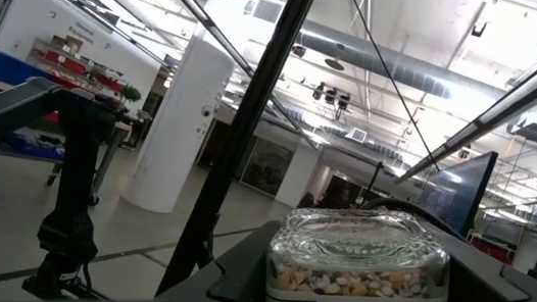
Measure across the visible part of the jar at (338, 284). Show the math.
Actual span: about 4.1 cm
Edge pixels: (265, 284), (448, 284)
Span in pixels = 448 - 265 = 183 px
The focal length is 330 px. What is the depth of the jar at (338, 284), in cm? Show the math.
Depth = focal length * actual span / span in pixels = 330 * 4.1 / 183 = 7.4 cm
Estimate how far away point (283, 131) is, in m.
5.66
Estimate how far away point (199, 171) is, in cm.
579.0
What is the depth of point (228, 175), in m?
0.61
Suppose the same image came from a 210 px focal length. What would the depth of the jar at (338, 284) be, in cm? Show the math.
Depth = focal length * actual span / span in pixels = 210 * 4.1 / 183 = 4.7 cm
